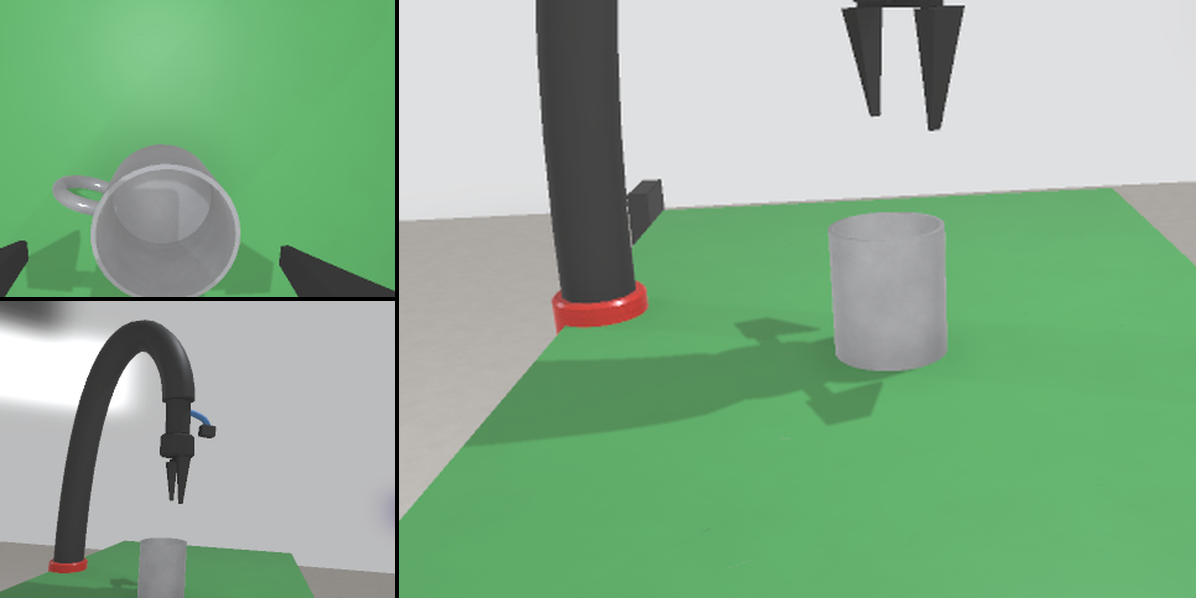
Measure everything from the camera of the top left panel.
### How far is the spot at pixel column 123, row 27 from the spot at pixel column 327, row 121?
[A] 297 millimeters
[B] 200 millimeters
B

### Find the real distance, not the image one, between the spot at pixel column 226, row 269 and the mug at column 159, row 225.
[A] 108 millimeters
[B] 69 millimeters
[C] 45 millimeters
A

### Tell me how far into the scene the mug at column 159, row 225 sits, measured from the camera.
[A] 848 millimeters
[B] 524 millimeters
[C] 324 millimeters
C

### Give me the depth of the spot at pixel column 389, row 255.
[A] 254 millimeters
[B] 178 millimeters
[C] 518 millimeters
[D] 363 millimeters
D

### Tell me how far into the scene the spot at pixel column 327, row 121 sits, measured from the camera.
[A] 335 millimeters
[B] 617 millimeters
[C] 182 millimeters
A

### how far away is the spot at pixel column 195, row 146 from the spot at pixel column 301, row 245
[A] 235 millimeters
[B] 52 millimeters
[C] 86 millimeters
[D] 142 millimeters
D

